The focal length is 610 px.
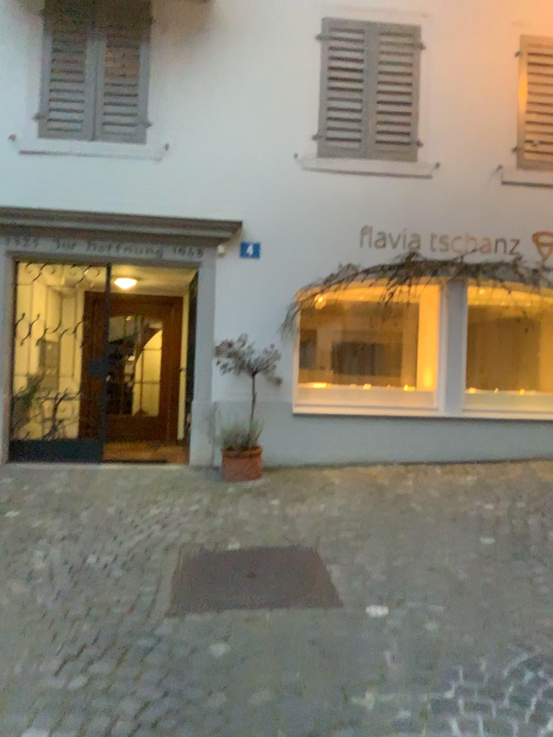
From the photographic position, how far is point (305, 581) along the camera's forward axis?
330 centimetres

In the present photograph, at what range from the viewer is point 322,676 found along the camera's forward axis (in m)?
2.36

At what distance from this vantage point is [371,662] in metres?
2.46

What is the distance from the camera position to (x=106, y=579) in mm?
3342

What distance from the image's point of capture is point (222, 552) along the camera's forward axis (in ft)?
12.3

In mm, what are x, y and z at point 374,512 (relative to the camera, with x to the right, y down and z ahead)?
(742, 1138, 4551)

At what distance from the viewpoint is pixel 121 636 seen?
106 inches

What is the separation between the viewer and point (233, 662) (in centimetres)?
246

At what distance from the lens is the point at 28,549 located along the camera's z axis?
3777 mm

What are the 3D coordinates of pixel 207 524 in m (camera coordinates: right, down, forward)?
(-0.48, 1.16, 4.32)

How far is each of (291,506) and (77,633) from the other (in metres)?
2.23

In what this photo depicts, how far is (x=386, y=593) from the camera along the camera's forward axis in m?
3.13

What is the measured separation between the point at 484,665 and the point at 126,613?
1.62 meters

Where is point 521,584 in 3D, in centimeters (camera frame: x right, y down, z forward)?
(131, 120, 325)
